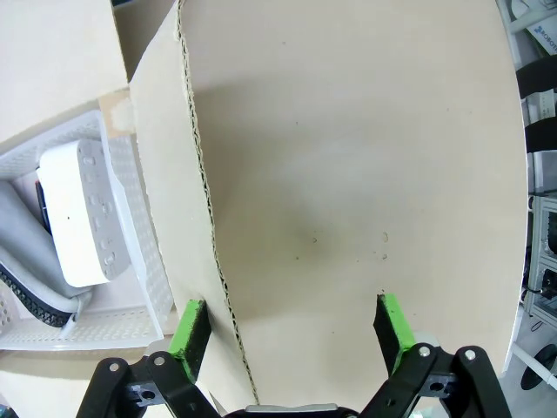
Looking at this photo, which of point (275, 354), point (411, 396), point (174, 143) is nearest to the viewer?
point (411, 396)

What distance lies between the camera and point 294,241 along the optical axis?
32.6 cm

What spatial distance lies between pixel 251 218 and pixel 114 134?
0.163 metres

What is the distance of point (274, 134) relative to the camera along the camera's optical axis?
1.009 feet

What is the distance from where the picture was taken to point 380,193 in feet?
1.052

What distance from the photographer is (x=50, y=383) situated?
0.245 meters

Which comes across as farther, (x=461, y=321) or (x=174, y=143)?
(x=461, y=321)

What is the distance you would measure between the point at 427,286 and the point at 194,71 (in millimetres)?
353

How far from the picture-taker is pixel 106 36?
0.591ft

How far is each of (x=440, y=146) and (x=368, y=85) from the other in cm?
10.5

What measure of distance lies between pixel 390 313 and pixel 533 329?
1859 millimetres

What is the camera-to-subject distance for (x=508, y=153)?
1.045 feet

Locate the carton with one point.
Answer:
(83, 213)

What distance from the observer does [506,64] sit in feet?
0.984

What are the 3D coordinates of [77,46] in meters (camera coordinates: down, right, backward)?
(-0.128, -0.155, -0.179)

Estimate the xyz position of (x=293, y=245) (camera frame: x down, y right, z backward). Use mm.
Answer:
(31, 12, -327)

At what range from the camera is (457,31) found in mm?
292

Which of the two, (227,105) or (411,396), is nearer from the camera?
(411,396)
